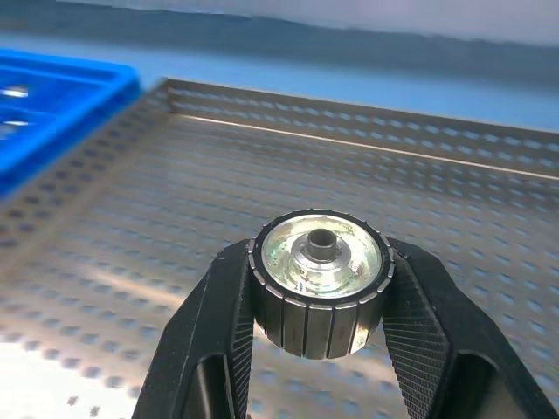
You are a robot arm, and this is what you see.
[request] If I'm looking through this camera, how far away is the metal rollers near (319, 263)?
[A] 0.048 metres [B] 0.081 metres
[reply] B
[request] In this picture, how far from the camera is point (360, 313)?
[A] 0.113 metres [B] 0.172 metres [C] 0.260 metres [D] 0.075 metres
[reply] D
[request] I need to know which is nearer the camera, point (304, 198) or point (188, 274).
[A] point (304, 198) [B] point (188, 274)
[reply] B
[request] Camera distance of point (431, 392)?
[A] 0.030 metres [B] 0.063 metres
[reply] B
